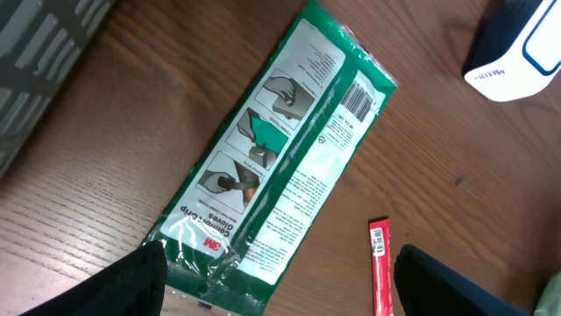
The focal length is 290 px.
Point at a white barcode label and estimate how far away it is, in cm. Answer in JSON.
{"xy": [379, 248], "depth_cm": 34.3}
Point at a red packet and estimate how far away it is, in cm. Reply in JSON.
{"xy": [379, 226], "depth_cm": 34.3}
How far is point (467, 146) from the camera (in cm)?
39.9
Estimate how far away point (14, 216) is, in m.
0.215
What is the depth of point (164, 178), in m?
0.252
